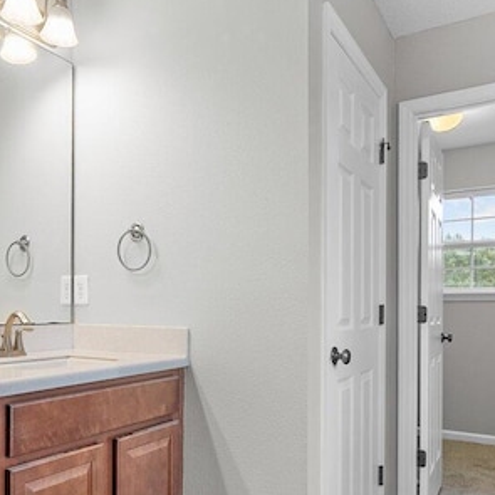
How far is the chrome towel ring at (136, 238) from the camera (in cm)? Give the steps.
Edges: (135, 223), (135, 273)
True span ≈ 18.9 cm
Apparent span = 273 - 223 = 50 px
Focal length ≈ 530 px
Depth = focal length · true span / apparent span = 530 · 18.9 / 50 = 200.3 cm
